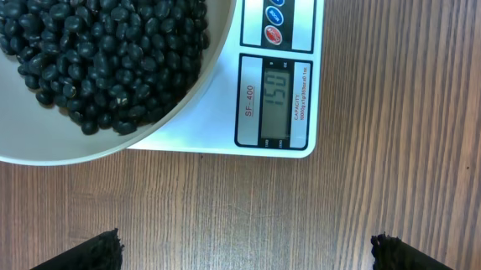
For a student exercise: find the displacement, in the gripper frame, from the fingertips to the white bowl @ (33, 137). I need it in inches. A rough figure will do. left by 5 inches, up by 1 inch and forward by 2 inches
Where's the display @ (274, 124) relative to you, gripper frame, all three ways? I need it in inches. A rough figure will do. right by 1 inch, up by 0 inches and forward by 5 inches
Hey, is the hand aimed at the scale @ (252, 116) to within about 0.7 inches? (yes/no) yes
